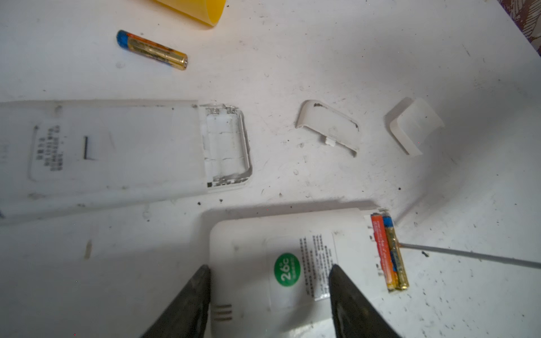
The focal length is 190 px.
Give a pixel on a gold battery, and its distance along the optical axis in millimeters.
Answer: <152, 49>, 126 mm
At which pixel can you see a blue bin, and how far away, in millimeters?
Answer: not in the image
